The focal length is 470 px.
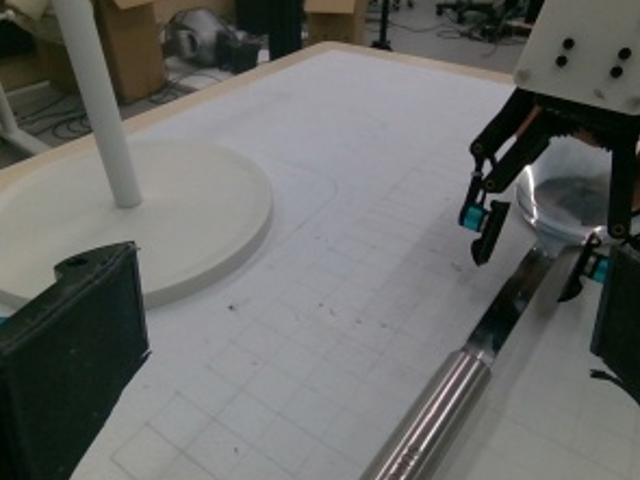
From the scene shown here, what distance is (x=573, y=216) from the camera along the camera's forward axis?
13.29 inches

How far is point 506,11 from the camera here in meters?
3.316

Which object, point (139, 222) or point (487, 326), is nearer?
point (487, 326)

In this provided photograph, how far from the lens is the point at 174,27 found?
7.811ft

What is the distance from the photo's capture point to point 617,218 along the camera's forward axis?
23.6cm

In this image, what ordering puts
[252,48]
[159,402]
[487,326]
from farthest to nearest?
[252,48], [487,326], [159,402]

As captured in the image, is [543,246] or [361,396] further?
[543,246]

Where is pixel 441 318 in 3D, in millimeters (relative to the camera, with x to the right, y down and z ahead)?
(70, 45, 272)

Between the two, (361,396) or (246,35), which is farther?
(246,35)

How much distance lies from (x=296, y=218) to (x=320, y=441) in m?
0.176

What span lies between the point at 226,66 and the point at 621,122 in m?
2.424

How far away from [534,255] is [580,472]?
147 mm

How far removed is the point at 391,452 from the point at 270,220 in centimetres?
18.7

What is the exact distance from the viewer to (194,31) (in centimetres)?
234.8

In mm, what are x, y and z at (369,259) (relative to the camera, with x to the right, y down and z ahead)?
(33, 13, 313)

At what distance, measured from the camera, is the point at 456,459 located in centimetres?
20.6

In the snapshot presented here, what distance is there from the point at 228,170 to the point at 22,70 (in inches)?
95.77

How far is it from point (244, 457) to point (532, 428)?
0.435 ft

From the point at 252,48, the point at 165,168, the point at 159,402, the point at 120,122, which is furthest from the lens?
the point at 252,48

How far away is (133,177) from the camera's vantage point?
0.332 m

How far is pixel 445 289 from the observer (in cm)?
29.1

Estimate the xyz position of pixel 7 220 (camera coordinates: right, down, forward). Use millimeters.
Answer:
(-219, -14, 326)

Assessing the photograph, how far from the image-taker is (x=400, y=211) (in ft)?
1.177
